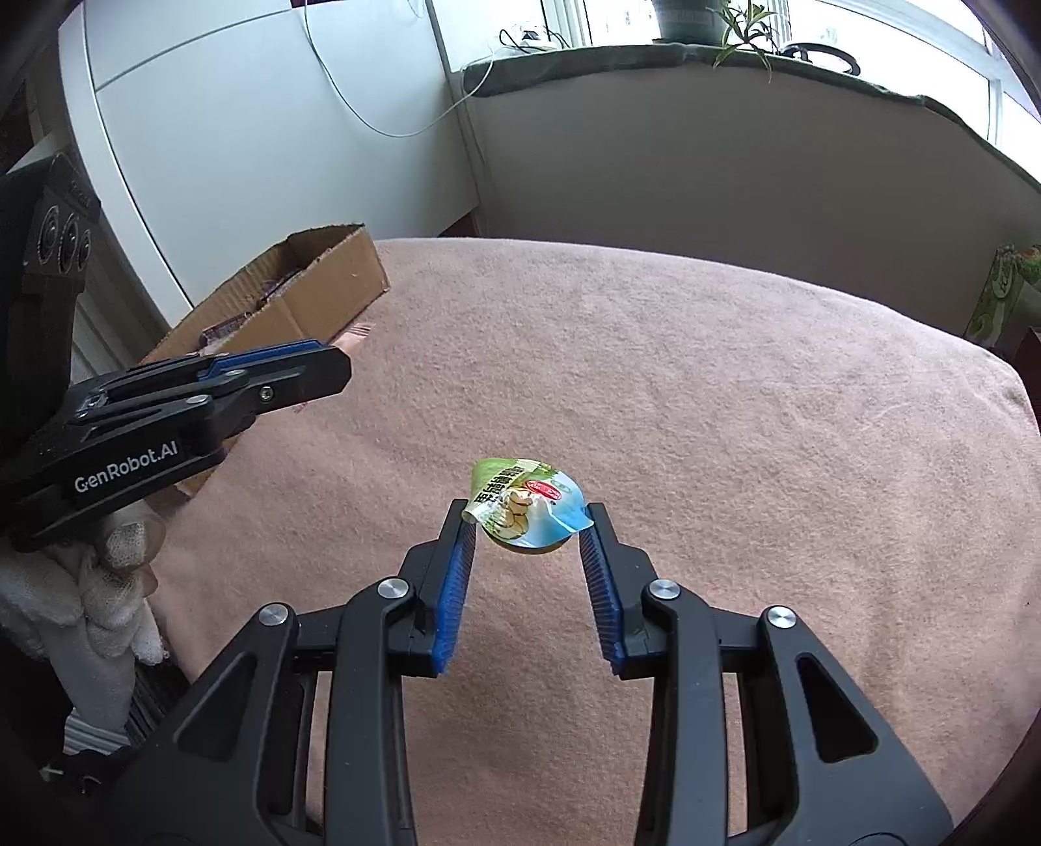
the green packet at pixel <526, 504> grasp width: 1.3 inches
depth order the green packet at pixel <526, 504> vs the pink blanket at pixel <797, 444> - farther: The pink blanket
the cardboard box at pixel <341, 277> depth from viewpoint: 10.9 inches
